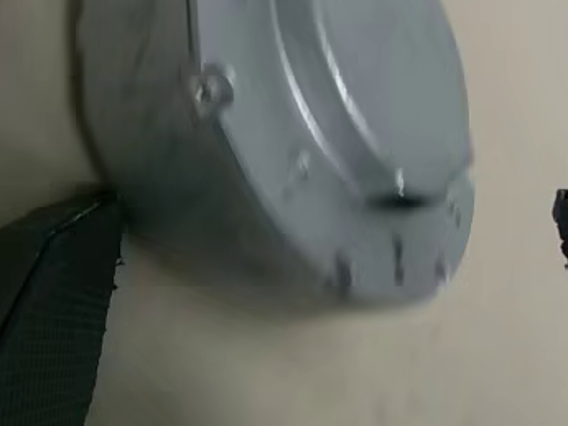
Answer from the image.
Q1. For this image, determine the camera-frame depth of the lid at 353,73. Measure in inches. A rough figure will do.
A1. 4 inches

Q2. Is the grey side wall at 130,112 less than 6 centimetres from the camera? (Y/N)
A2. N

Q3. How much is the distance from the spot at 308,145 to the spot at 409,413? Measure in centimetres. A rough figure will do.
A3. 9 centimetres

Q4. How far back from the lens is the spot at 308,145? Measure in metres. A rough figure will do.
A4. 0.10 metres

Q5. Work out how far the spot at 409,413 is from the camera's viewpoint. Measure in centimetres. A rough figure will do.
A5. 16 centimetres

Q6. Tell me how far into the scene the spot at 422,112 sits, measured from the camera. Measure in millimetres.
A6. 117 millimetres

